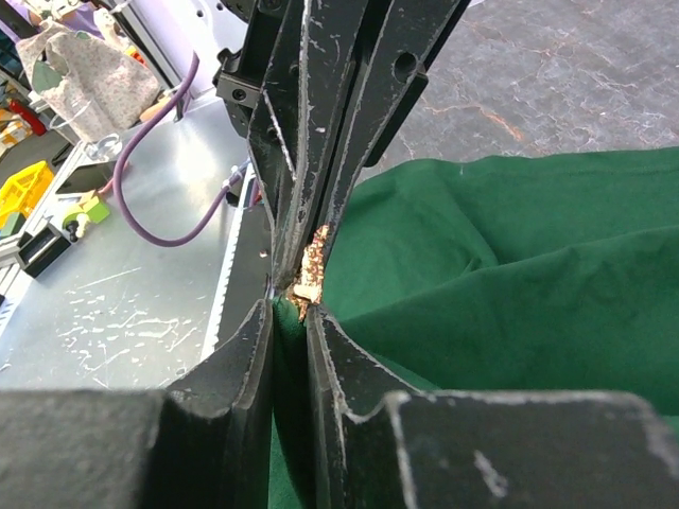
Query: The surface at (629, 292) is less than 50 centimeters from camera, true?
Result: yep
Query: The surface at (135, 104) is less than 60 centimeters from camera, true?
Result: nope
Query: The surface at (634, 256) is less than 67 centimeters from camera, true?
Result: yep
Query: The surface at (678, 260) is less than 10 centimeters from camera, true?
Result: nope
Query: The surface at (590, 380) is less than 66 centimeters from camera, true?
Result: yep
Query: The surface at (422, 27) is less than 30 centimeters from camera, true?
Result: yep
